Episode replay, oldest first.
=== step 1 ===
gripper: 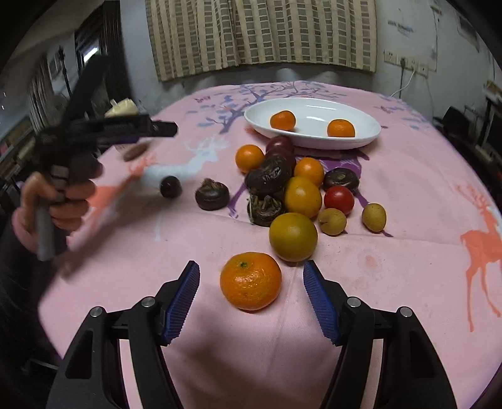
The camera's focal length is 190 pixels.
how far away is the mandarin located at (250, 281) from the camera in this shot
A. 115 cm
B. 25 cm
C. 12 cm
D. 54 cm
C
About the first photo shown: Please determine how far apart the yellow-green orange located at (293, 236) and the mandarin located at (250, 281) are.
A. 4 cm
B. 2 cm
A
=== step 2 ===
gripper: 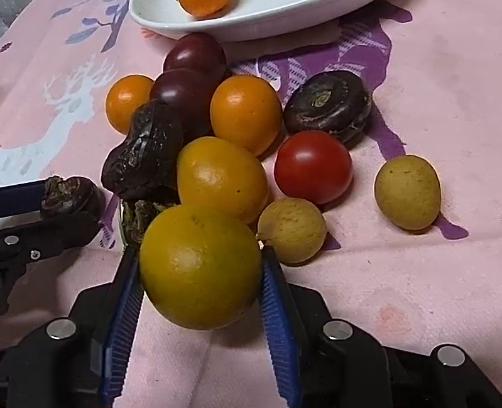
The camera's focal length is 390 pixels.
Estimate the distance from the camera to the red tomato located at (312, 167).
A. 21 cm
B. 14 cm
B
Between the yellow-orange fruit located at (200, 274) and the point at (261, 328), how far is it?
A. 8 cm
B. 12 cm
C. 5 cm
C
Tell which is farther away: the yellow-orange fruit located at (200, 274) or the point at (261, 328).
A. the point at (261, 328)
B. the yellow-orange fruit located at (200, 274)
A
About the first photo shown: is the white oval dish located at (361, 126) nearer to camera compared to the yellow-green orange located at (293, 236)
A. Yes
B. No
B
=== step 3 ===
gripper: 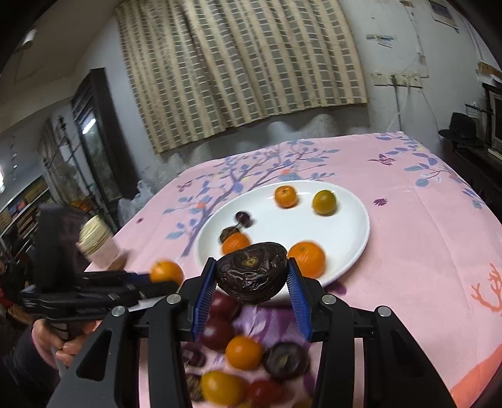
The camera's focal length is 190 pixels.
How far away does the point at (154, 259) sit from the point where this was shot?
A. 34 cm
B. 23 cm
A
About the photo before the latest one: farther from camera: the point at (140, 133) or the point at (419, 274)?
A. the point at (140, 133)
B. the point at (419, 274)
A
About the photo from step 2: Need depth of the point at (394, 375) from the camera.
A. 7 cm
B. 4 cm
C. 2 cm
A
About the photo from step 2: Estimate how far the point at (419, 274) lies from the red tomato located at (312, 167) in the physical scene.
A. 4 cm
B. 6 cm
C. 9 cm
B
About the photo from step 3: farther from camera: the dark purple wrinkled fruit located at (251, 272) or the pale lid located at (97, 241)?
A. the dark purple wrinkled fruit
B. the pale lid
B
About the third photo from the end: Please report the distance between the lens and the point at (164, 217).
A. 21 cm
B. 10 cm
A
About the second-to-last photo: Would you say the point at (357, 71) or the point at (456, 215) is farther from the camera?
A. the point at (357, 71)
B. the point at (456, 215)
A
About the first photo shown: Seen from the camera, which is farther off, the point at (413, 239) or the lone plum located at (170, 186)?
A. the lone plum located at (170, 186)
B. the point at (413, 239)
A
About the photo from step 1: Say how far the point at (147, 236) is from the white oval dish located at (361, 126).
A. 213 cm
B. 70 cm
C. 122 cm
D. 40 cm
D
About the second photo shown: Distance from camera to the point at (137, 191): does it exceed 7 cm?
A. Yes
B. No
A
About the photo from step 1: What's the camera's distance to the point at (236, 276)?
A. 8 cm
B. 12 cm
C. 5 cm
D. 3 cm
B
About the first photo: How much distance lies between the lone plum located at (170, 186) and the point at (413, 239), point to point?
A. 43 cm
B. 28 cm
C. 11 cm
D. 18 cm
B
